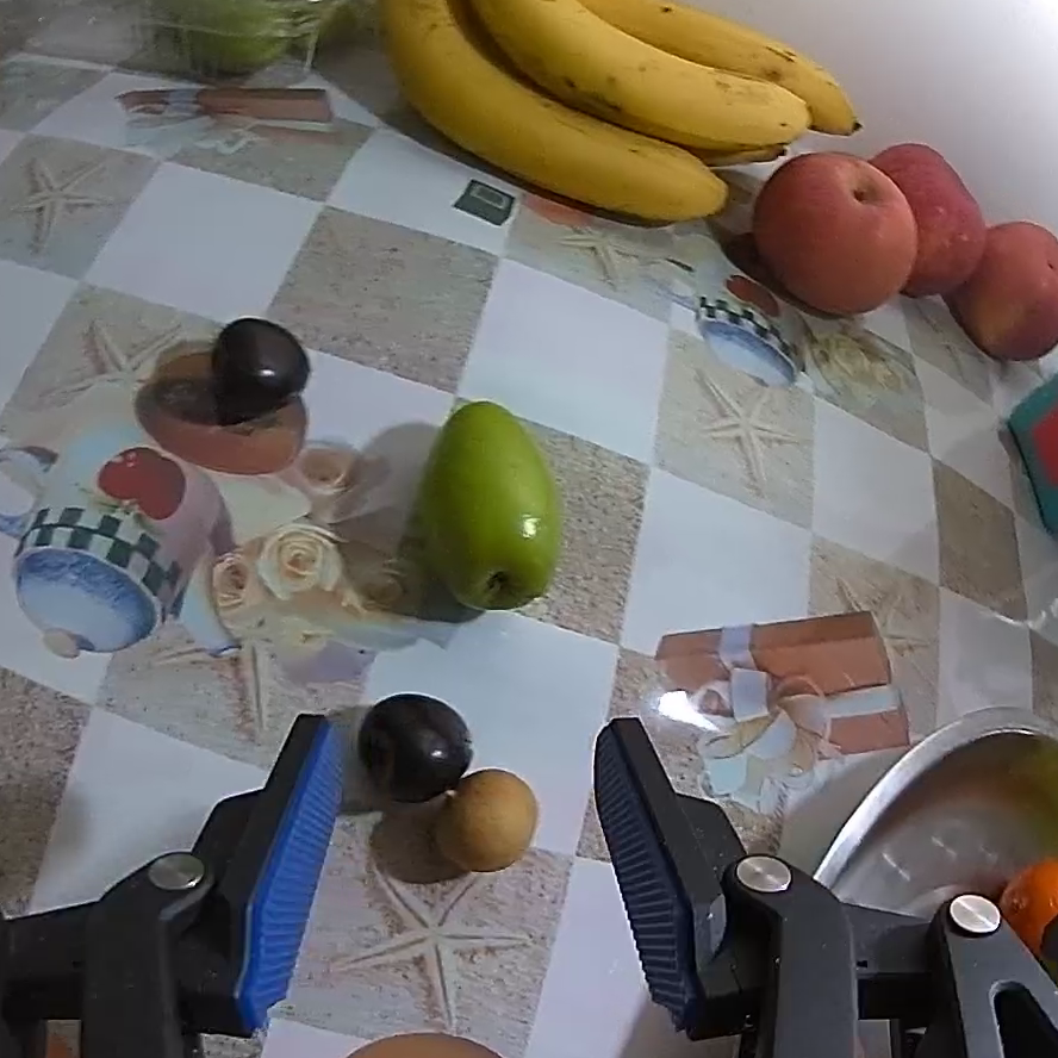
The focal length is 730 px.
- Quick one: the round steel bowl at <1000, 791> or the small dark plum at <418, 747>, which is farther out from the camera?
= round steel bowl
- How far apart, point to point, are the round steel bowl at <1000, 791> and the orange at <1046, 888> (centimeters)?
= 4.5
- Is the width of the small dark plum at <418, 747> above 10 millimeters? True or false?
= true
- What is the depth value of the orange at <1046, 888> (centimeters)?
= 17.8
